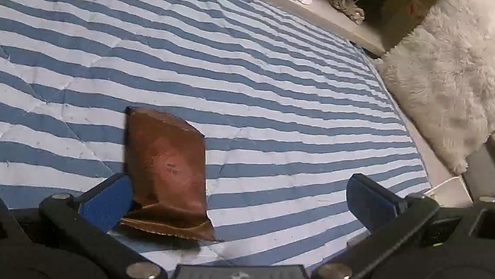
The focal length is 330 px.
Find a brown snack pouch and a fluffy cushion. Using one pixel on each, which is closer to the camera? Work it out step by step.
Brown snack pouch: at (166, 170), depth ≈ 15.6 cm
Fluffy cushion: at (458, 61), depth ≈ 55.9 cm
Depths: 15.6 < 55.9
Answer: brown snack pouch
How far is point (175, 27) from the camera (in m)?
0.27
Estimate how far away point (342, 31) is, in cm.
60.3
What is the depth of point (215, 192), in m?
0.20
